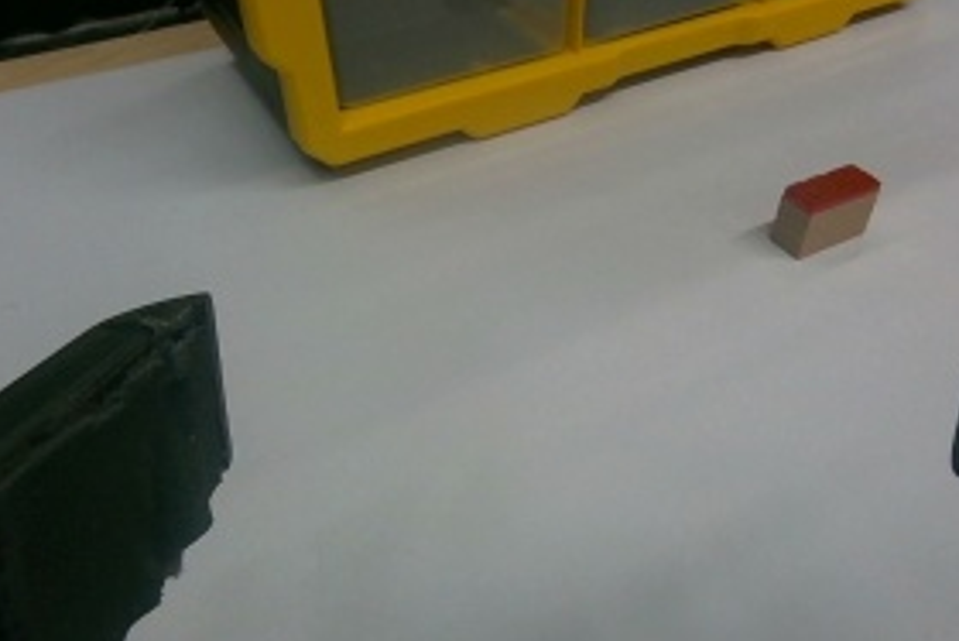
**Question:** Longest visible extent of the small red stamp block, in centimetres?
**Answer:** 4.1

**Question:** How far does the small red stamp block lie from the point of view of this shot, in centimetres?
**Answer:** 26.3

